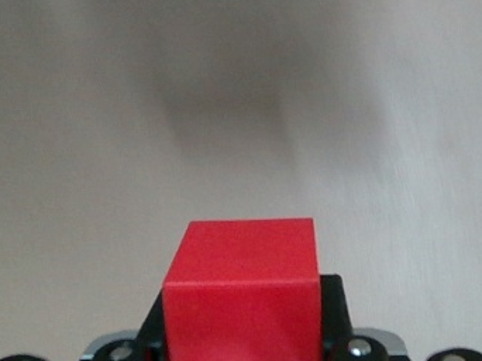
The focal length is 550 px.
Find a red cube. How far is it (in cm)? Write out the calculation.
Pixel: (240, 294)
Edges: (165, 320), (320, 316)
Apparent size = √((320 − 165)² + (320 − 316)²) = 155 px
Physical size ≈ 3.5 cm
Distance from the camera = focal length × physical size / apparent size = 550 × 3.5 / 155 = 12.4 cm
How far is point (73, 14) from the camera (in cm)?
24.7
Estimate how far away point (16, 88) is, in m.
0.252
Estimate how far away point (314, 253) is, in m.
0.133
